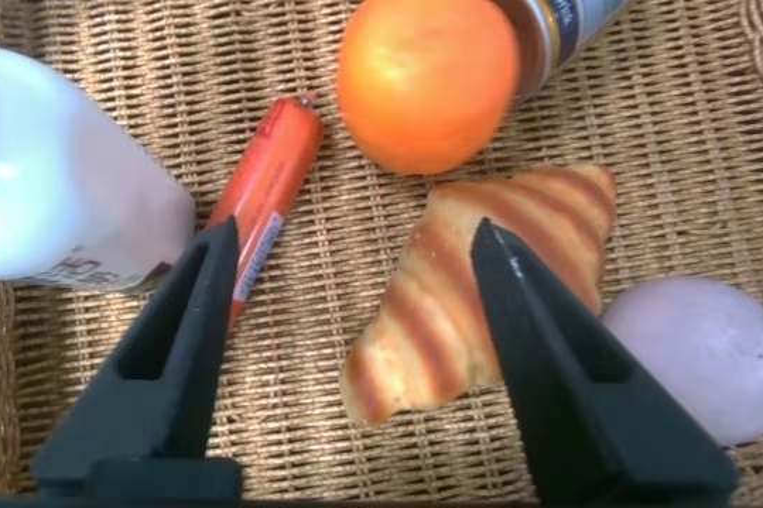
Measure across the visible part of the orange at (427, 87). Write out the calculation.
True size ≈ 6.8 cm
Edge pixels: (335, 87), (517, 87)
Size in pixels = 517 − 335 = 182 px
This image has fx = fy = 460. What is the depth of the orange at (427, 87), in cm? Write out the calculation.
Distance from the camera = focal length × true size / size in pixels = 460 × 6.8 / 182 = 17.2 cm
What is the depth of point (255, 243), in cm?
20.6
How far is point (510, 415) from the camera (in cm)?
21.2
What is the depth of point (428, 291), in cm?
17.7
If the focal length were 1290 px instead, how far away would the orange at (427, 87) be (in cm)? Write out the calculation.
Distance from the camera = focal length × true size / size in pixels = 1290 × 6.8 / 182 = 48.2 cm
